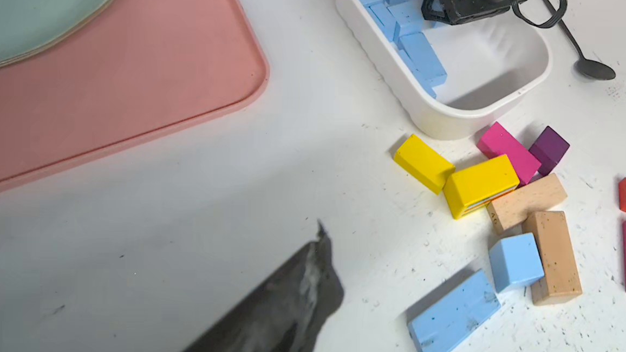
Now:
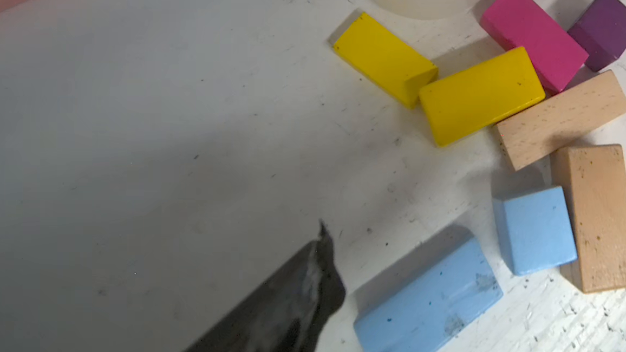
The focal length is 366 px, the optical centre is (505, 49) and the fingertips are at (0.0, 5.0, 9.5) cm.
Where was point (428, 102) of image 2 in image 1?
[455, 181]
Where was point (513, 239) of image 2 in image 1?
[506, 261]
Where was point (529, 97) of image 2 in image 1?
[510, 182]
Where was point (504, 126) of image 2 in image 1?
[496, 203]
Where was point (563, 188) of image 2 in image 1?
[533, 234]
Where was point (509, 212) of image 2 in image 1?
[503, 245]
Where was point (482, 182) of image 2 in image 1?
[482, 242]
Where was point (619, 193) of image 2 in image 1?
[565, 239]
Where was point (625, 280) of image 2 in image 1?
[572, 289]
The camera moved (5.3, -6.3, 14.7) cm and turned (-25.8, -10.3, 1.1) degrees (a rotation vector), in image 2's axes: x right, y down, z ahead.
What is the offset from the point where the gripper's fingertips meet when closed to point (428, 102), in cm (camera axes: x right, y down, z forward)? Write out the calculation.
In image 1: (455, 181)
Lens distortion: small
With the camera's turn undone = (455, 181) rotated by (25.8, 10.3, -1.1) degrees = (524, 10)
Disparity in x = 524 − 428 = 96 px
Pixels from centre = 524 − 505 = 19 px
Depth = (focal length × move right − pixels from centre × move ahead) / disparity = (366 × 5.3 − 19 × 14.7) / 96 = (1939.8 − 279.3) / 96 = 1660.5 / 96 = 17.3 cm
Right of the camera ≈ -3.7 cm
Down from the camera ≈ 2.3 cm
Offset = (right, down, depth) − fingertips = (-3.7, 2.3, 17.3) − (0.0, 5.0, 9.5) = (-3.7, -2.7, 7.8) cm
Between the fingers? no
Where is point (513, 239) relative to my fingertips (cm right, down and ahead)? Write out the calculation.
In image 1: (506, 261)
Lens distortion: small
With the camera's turn undone = (506, 261) rotated by (25.8, 10.3, -1.1) degrees = (571, 77)
Disparity in y = 77 − 239 = -162 px
Pixels from centre = 77 − 49 = 28 px
Depth = (focal length × move down − pixels from centre × move ahead) / disparity = (366 × (-6.3) − 28 × 14.7) / (-162) = (-2305.8 − 411.6) / (-162) = -2717.4 / (-162) = 16.8 cm
Right of the camera ≈ 0.4 cm
Down from the camera ≈ 8.2 cm
Offset = (right, down, depth) − fingertips = (0.4, 8.2, 16.8) − (0.0, 5.0, 9.5) = (0.4, 3.2, 7.3) cm
Between the fingers? no
